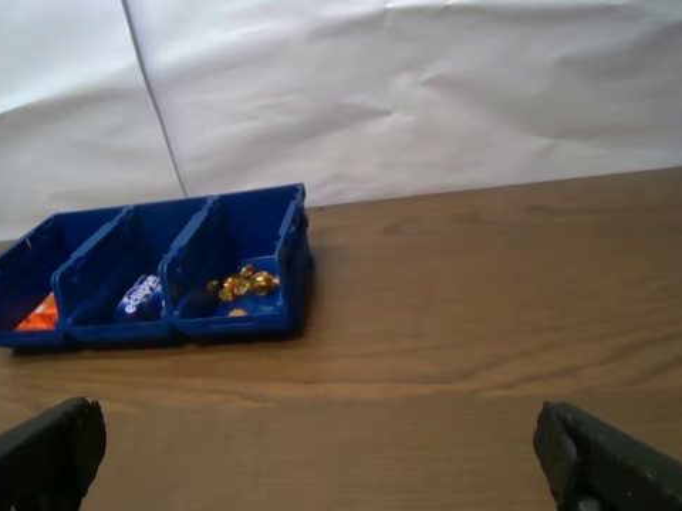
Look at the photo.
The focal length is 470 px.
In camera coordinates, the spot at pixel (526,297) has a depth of 16in.
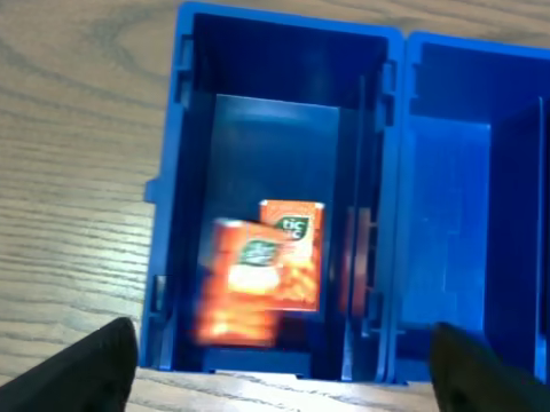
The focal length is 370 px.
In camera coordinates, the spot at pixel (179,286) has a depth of 7in.
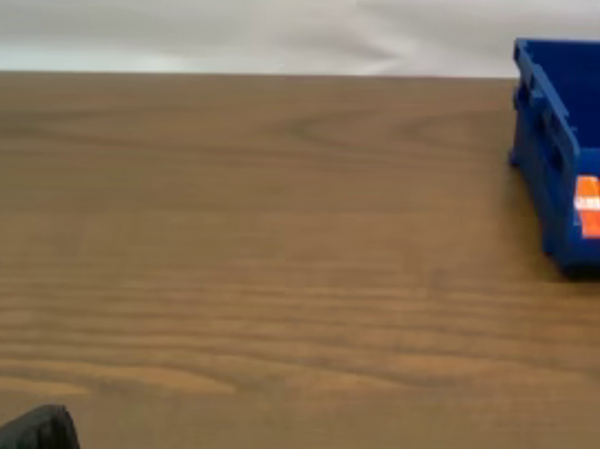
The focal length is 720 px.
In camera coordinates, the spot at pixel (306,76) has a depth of 24in.
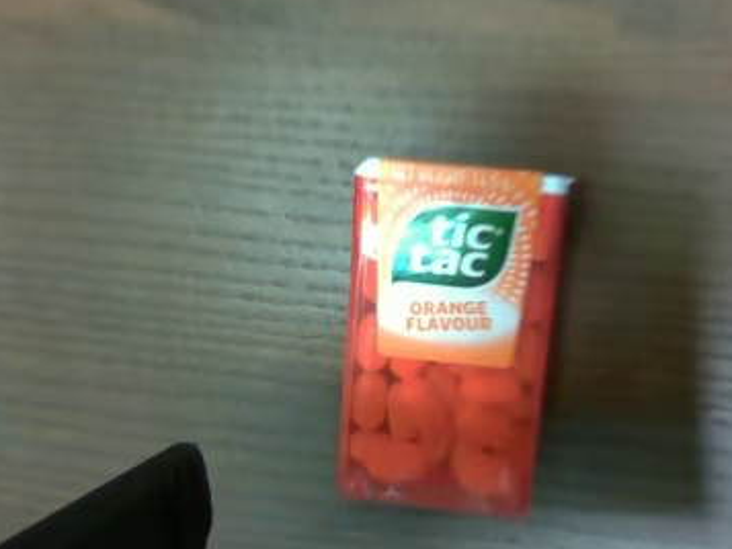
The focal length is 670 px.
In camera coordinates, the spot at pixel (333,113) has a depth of 5in.
